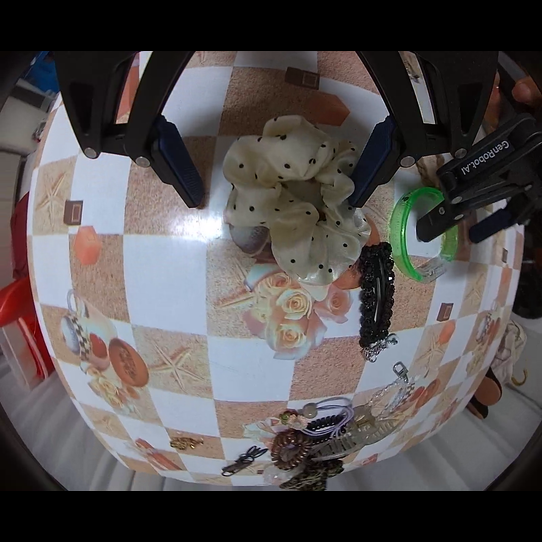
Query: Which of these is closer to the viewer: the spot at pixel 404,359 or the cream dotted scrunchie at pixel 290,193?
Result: Between the spot at pixel 404,359 and the cream dotted scrunchie at pixel 290,193, the one more in the foreground is the cream dotted scrunchie at pixel 290,193.
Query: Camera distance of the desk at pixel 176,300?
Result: The estimated depth of the desk at pixel 176,300 from the camera is 12.5 cm.
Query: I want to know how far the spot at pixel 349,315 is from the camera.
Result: The scene depth at the spot at pixel 349,315 is 14.2 cm.
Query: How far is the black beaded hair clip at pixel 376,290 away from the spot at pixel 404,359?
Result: A string stretched from the black beaded hair clip at pixel 376,290 to the spot at pixel 404,359 would measure 10.1 cm.
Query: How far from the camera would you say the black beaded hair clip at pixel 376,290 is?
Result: From the viewpoint of this photo, the black beaded hair clip at pixel 376,290 is 13.0 cm away.
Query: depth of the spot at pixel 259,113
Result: The spot at pixel 259,113 is at a depth of 11.2 cm.
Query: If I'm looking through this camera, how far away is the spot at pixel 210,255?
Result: By my estimate, the spot at pixel 210,255 is 12.4 cm from the camera.
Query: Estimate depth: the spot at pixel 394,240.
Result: The distance from the camera to the spot at pixel 394,240 comes out to 13.1 cm.
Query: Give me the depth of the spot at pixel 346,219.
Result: Seen from the camera, the spot at pixel 346,219 lies at a depth of 11.2 cm.
